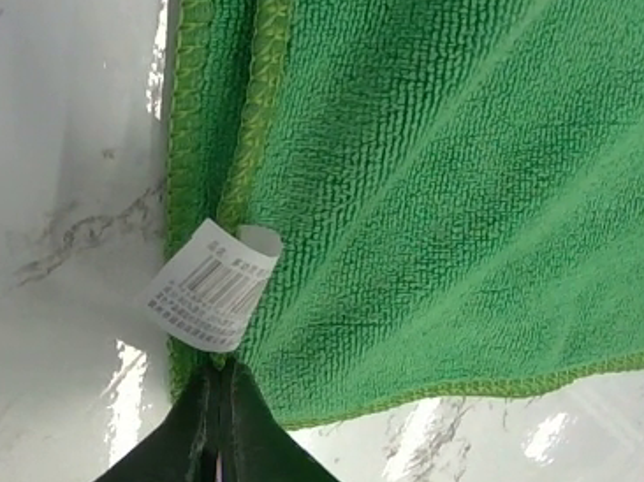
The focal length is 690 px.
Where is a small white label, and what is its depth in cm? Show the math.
Position in the image: (203, 298)
Edge pixels: (170, 260), (258, 300)
Size in pixels = √((258 - 170)² + (300 - 260)²) = 97 px
Actual size ≈ 1.9 cm
Depth = focal length × actual size / size in pixels = 690 × 1.9 / 97 = 13.5 cm
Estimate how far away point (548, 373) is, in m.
0.196
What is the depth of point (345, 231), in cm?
14.3
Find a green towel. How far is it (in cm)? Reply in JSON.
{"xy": [488, 90], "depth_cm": 13.8}
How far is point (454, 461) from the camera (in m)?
0.212
